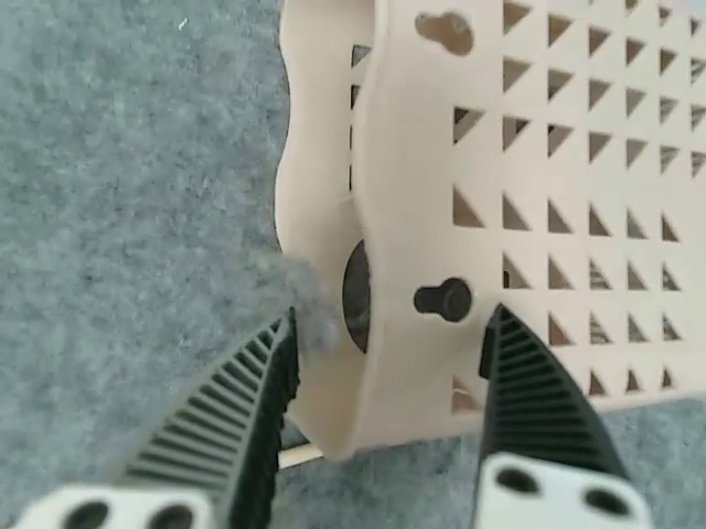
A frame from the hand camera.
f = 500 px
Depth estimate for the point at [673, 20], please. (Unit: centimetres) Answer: The camera is 16.4 cm from the point at [673, 20].
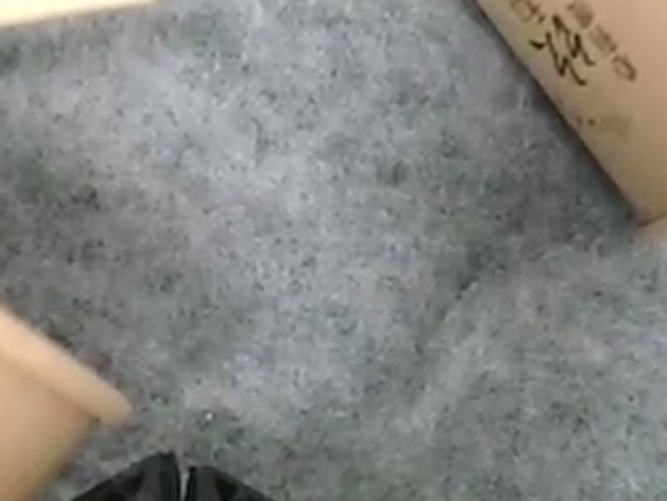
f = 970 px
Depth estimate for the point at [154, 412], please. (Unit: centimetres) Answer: The camera is 14.1 cm from the point at [154, 412].
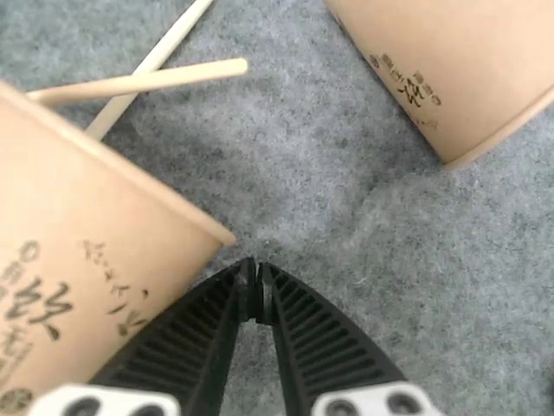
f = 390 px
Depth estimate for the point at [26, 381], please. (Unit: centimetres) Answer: The camera is 7.8 cm from the point at [26, 381].
